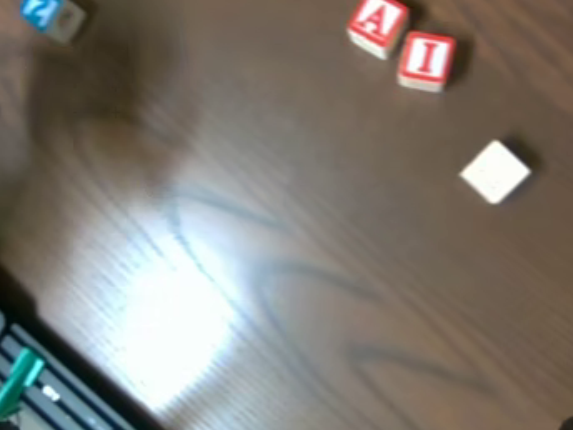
Considering the gripper fingers open to 3 in, is the cube @ (495, 174) too wide to fit between them? (Y/N)
Answer:
N
To bring the block @ (377, 27) over to the cube @ (495, 174), does the robot need to move it down or up in the image?
Answer:
down
in the image, relative to the block @ (377, 27), is the cube @ (495, 174) left or right?
Answer:
right
